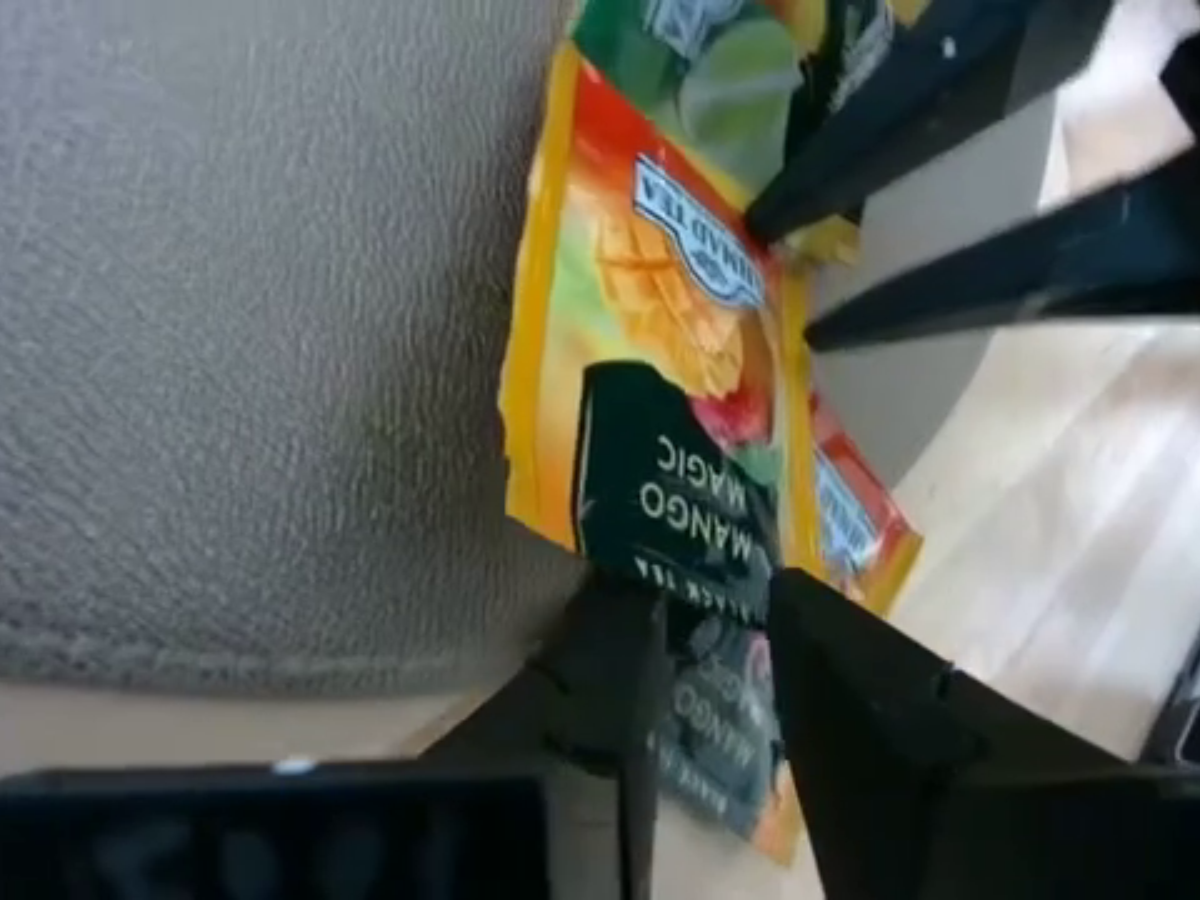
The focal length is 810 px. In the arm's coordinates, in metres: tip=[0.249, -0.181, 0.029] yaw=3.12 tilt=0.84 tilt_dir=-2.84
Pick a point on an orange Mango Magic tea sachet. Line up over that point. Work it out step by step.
Orange Mango Magic tea sachet: at (646, 328)
Spot straight below the gripper: (711, 595)
Error right in the picture ≈ -0.006 m
Error up in the picture ≈ 0.037 m
Picture right, in the arm's axes = (cos(yaw), sin(yaw)) = (cos(3.12), sin(3.12)) = (-1.000, 0.022)
Picture up, in the arm's axes = (-sin(yaw), cos(yaw)) = (-0.022, -1.000)
Move = error right × picture right + error up × picture up = -0.006 × (-1.000, 0.022) + 0.037 × (-0.022, -1.000) = (0.005, -0.037) m
Goal = tip + move = (0.249, -0.181) + (0.005, -0.037) = (0.254, -0.218) m
Distance to move = √(0.005² + (-0.037)²) = 0.037 m
Lined up to begin with (within 0.02 m)? 0.037 ≥ 0.02, so no
